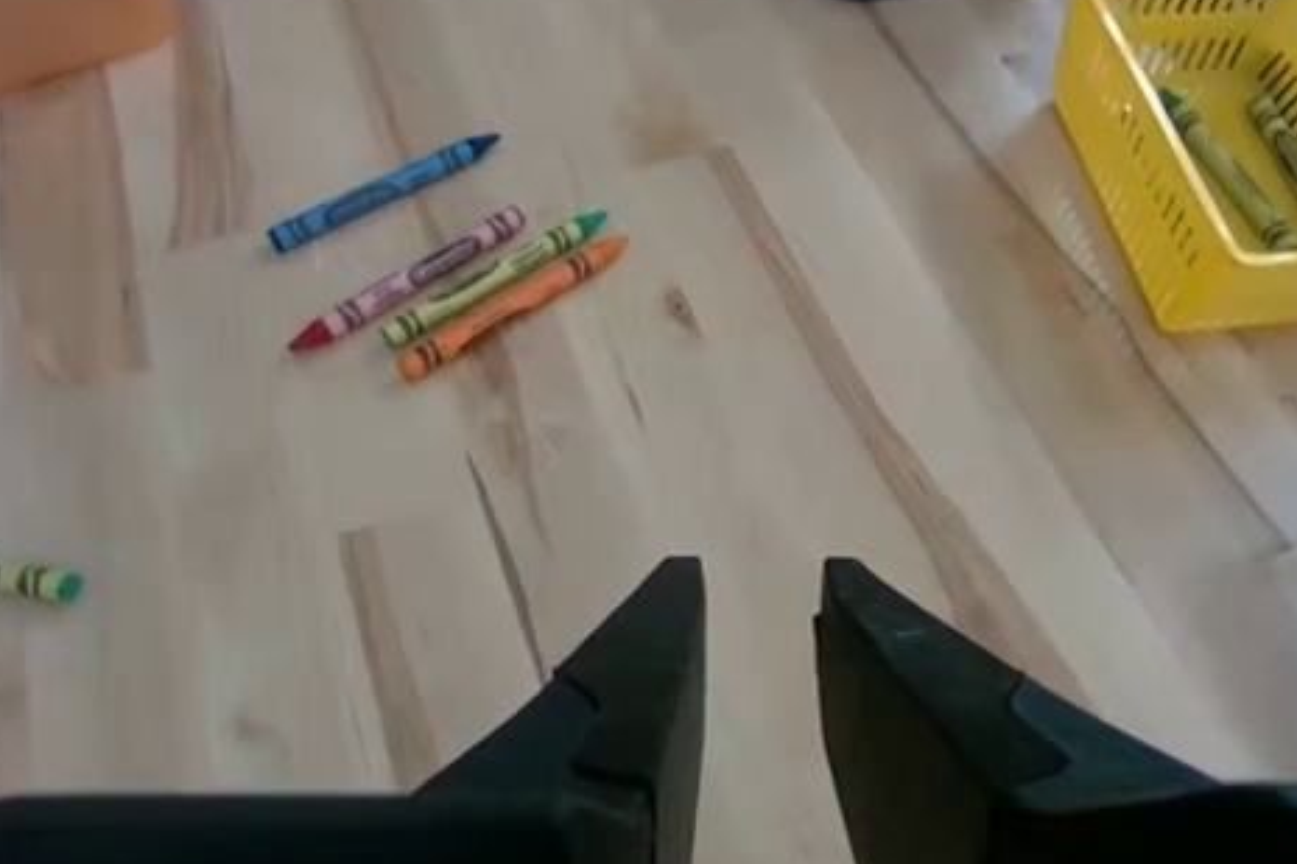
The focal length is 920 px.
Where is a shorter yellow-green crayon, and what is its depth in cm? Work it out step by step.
Location: (412, 322)
Edges: (387, 338), (606, 213)
Apparent size = √((606 − 387)² + (338 − 213)²) = 252 px
True size ≈ 9.0 cm
Distance from the camera = focal length × true size / apparent size = 920 × 9.0 / 252 = 32.9 cm
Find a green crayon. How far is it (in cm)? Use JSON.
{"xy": [1264, 113], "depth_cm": 36.6}
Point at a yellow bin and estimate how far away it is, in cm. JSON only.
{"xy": [1228, 29], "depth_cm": 36.6}
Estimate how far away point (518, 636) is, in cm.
26.0
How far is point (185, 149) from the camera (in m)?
0.341
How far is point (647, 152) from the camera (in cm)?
35.1
